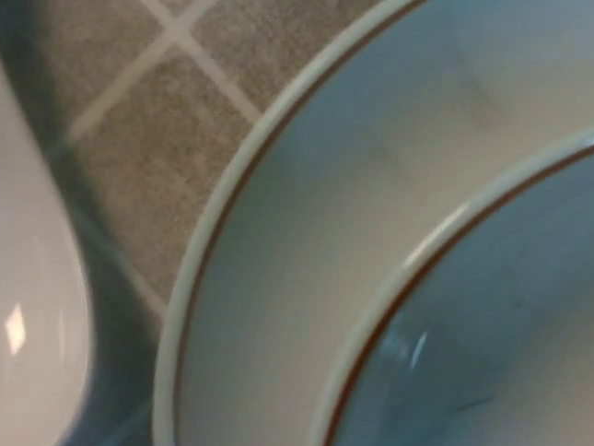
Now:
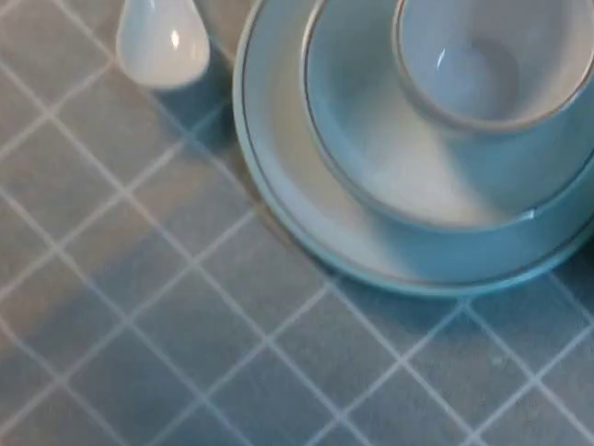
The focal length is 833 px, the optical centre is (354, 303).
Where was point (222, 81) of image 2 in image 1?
[146, 360]
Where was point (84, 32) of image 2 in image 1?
out of view
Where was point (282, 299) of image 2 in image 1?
out of view
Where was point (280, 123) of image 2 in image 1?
out of view
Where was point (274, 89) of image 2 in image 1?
[261, 428]
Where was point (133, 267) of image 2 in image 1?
out of view
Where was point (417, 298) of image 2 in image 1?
out of view
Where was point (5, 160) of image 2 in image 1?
out of view
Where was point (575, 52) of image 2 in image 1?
out of view
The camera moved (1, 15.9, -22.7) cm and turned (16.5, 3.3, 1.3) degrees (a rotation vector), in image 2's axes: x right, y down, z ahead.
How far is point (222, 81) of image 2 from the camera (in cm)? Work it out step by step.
Match in image 1: (146, 360)
Lens distortion: small
Without the rotation = (146, 360) rotated by (-16.5, -3.3, -1.3) degrees = (83, 622)
Disparity in y = 622 - 81 = 541 px
Pixels from centre = 622 - 303 = 319 px
Depth = (focal length · move down - pixels from centre · move ahead) / disparity = (833 · 15.9 - 319 · (-22.7)) / 541 = (13244.7 - (-7241.3)) / 541 = 20486 / 541 = 37.9 cm
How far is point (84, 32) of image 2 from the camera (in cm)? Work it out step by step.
Match in image 1: out of view, so can't triangulate
Estimated depth ≈ 37.6 cm
